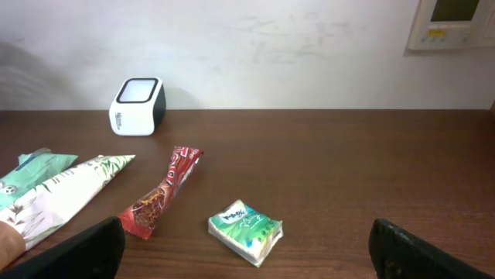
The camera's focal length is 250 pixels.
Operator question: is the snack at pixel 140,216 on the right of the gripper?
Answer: nope
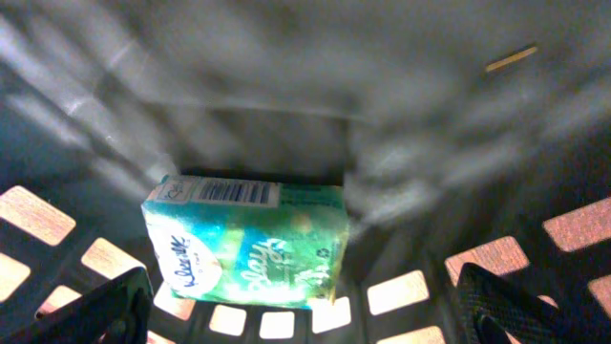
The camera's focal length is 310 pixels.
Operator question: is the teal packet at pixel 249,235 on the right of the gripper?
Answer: nope
